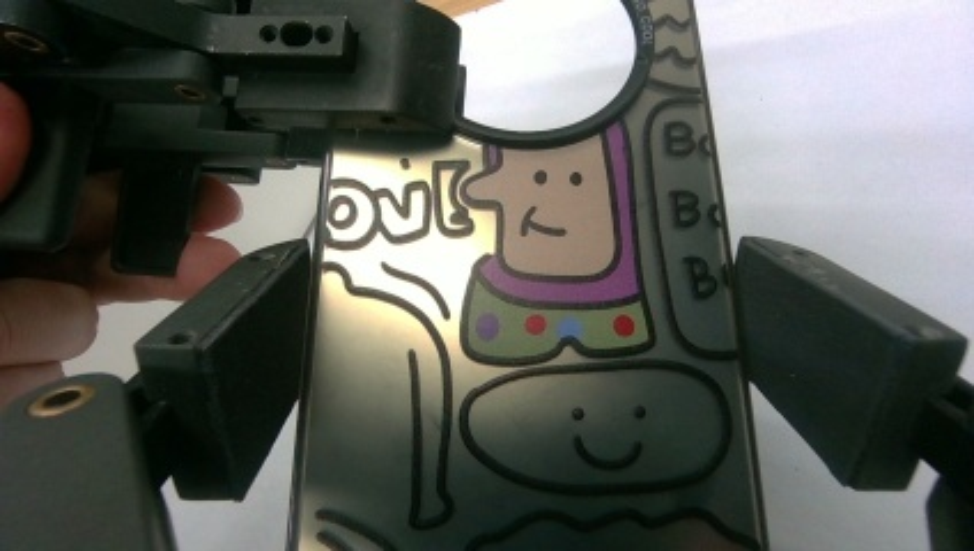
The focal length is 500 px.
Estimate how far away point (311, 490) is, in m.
0.08
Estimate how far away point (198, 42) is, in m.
0.09
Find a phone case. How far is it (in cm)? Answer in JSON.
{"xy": [524, 407], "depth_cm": 8.3}
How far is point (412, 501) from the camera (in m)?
0.08
